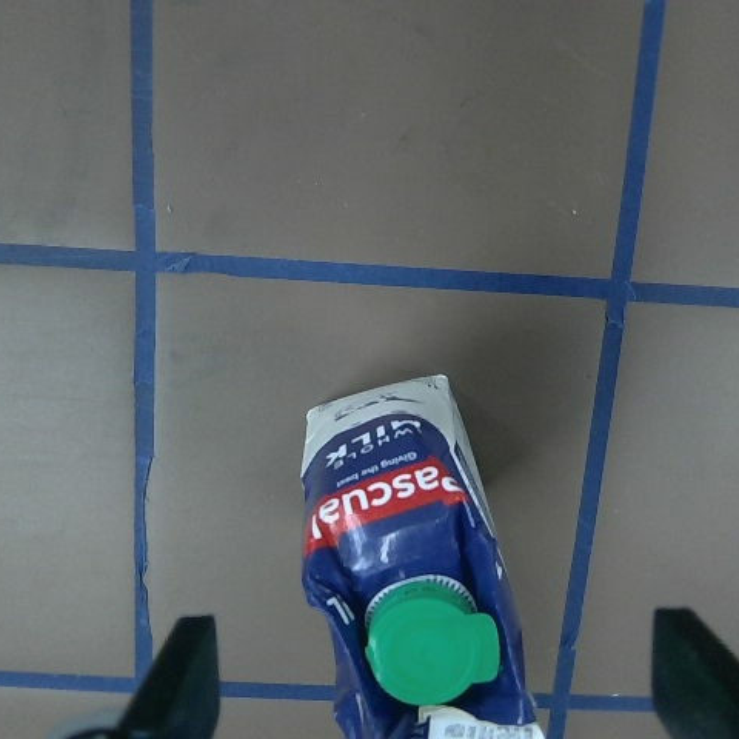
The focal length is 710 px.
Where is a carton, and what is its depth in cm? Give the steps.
Pixel: (390, 491)
Endpoints: (308, 599), (501, 553)
Size in the image = sqrt((501 - 308)^2 + (599 - 553)^2) = 198 px
True size ≈ 5.4 cm
Distance = focal length * true size / size in the image = 710 * 5.4 / 198 = 19.4 cm
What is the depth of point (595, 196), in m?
0.351
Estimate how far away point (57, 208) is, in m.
0.347
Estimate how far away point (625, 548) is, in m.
0.394
